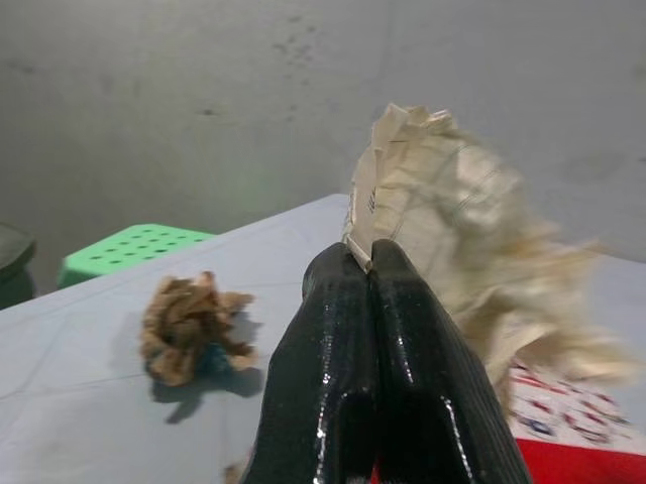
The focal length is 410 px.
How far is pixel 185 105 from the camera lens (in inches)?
36.22

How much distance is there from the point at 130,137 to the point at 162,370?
91.5cm

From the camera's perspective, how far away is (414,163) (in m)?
0.144

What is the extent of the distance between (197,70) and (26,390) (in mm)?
802

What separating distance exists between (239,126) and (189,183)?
189mm

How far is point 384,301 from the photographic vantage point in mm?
69

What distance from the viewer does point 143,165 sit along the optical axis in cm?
100.5

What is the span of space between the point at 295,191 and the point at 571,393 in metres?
0.669

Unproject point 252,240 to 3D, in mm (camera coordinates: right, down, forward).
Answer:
(-86, 6, 506)

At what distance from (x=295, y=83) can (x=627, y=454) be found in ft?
2.561

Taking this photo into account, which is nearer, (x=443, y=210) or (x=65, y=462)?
(x=443, y=210)

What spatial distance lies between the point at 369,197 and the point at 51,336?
27.2cm

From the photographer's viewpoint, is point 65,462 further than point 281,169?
No

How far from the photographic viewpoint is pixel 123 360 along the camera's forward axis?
26.6cm

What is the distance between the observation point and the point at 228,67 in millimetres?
869

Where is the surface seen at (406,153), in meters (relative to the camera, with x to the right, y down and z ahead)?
(0.029, -0.028, 0.144)

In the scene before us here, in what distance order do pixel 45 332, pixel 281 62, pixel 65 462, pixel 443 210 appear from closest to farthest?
1. pixel 443 210
2. pixel 65 462
3. pixel 45 332
4. pixel 281 62

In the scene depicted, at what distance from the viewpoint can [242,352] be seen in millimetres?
255

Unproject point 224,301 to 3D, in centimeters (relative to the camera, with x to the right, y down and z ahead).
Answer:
(-6.5, 4.4, 27.1)

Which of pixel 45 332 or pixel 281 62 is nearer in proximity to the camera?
pixel 45 332

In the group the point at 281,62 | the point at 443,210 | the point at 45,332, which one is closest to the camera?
the point at 443,210

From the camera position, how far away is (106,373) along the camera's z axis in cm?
25.3

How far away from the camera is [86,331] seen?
288mm
